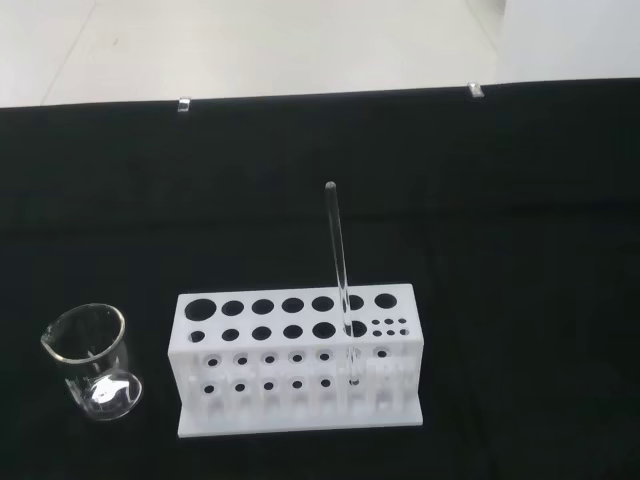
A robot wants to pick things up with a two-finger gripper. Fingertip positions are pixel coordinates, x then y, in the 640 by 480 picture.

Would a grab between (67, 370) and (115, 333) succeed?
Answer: No

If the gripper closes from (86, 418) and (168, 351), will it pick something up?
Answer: No

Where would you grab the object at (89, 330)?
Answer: [[41, 374], [139, 331]]

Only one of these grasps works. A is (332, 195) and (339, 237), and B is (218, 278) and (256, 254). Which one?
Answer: A

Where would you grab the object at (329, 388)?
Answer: [[316, 203], [317, 230]]

